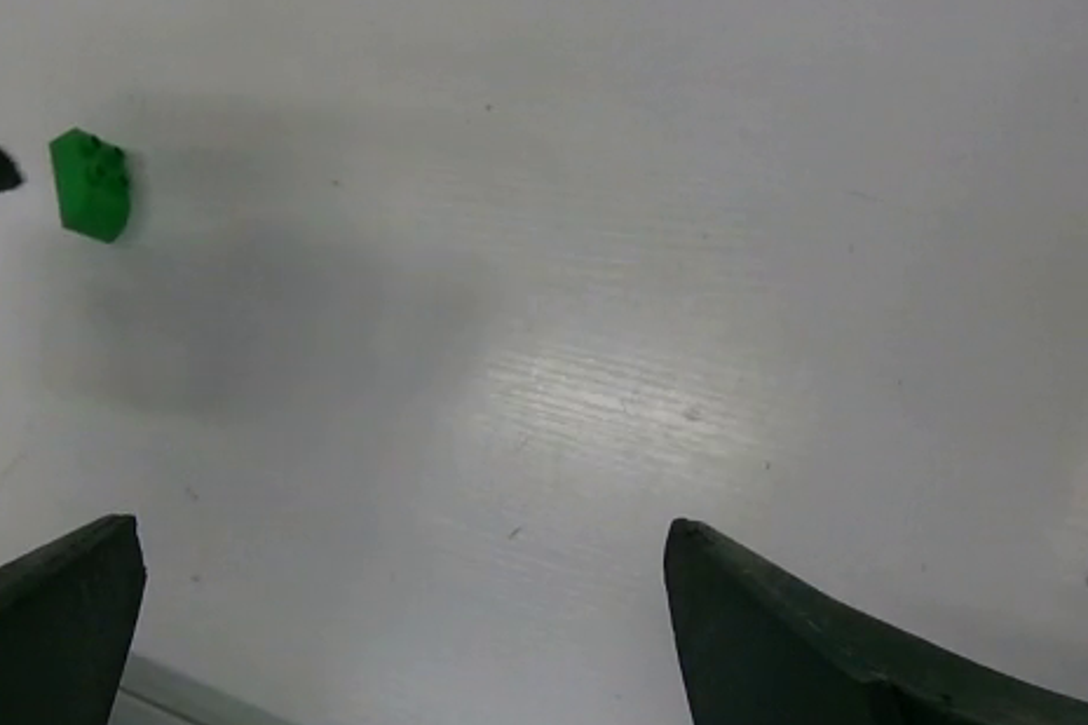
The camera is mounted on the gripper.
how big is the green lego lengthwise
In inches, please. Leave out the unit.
2.1

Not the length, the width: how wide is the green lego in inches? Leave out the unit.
1.4

